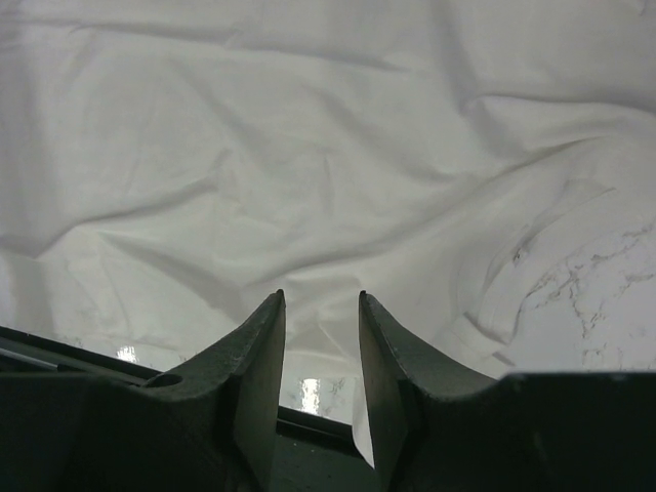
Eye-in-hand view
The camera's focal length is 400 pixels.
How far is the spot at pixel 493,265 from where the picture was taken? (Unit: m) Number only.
0.31

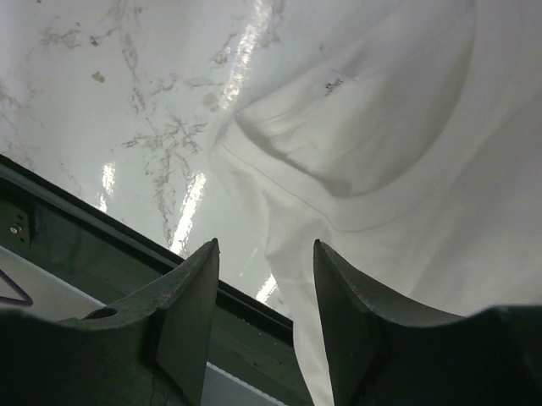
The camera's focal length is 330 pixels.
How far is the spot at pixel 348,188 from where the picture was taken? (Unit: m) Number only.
0.23

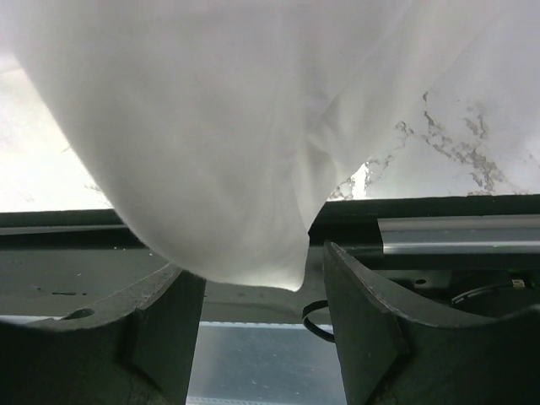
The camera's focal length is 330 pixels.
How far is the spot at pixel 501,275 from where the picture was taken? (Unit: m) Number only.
0.18

